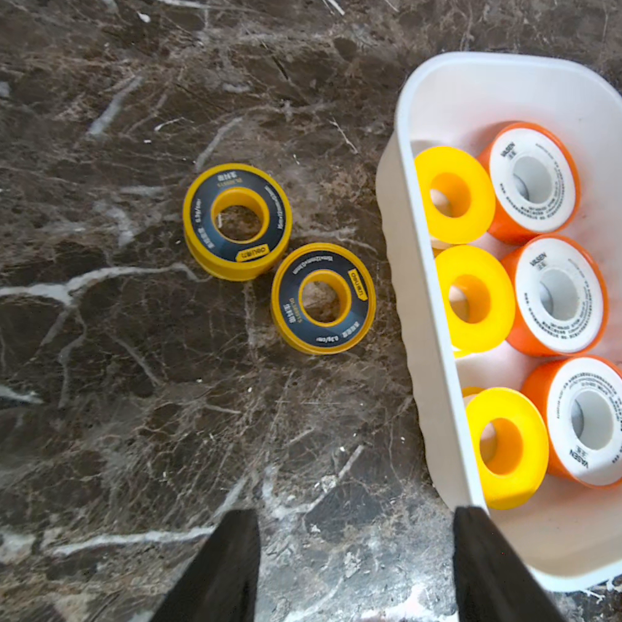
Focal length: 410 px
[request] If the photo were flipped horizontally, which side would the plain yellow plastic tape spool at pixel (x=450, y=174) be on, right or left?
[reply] Left
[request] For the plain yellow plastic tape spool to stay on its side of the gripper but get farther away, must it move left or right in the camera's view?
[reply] Right
